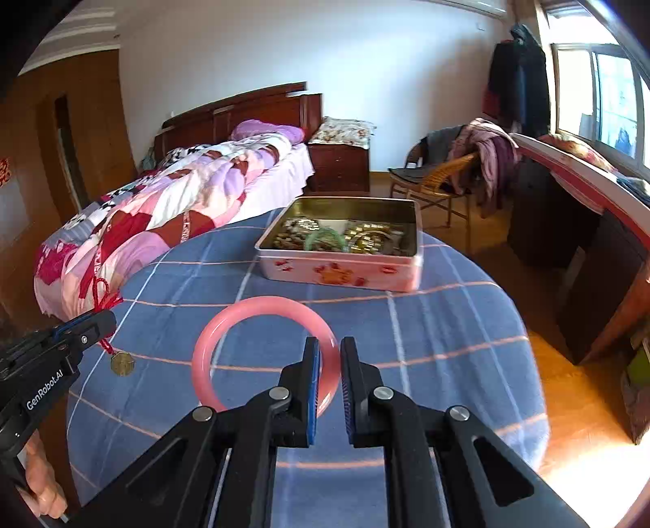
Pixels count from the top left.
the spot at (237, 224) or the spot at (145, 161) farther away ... the spot at (145, 161)
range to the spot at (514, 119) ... 1190 millimeters
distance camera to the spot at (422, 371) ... 195 millimeters
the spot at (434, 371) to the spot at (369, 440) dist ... 155 millimeters
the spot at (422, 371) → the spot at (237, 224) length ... 375 millimeters
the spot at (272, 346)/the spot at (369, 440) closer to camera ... the spot at (369, 440)
